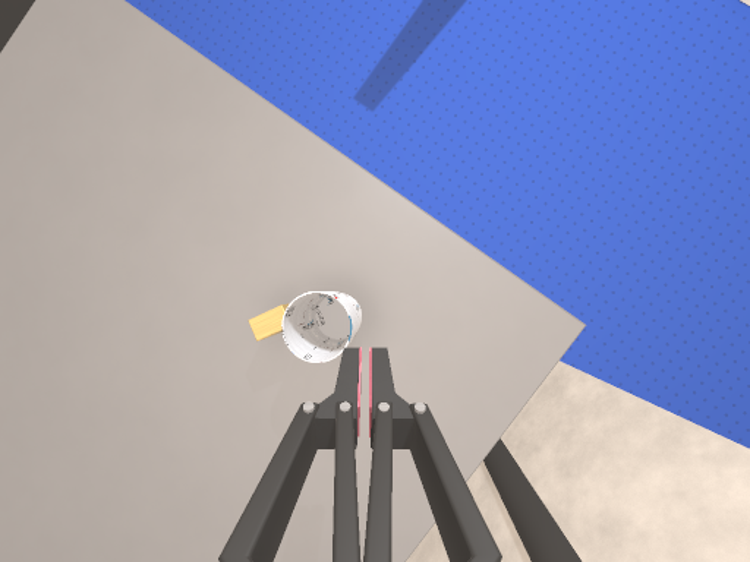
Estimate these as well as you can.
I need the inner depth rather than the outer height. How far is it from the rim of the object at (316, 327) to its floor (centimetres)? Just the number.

8.3

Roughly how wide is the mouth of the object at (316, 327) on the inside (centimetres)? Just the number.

5.2

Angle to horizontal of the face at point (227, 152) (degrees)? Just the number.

0

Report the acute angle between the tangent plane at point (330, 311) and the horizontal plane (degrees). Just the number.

0

